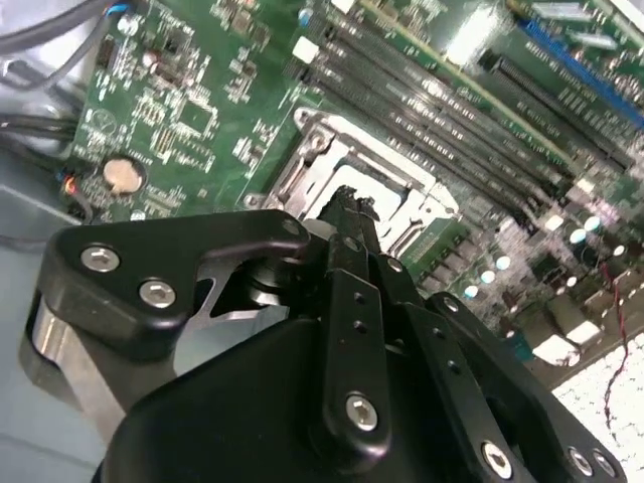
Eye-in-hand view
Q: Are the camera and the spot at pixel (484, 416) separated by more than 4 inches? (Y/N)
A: N
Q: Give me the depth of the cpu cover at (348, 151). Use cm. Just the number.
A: 20.1
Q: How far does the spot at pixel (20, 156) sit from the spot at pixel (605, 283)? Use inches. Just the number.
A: 13.6
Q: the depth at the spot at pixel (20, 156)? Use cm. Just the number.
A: 22.9
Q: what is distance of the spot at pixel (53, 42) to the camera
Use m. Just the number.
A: 0.196
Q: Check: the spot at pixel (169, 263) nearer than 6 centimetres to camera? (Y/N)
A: N
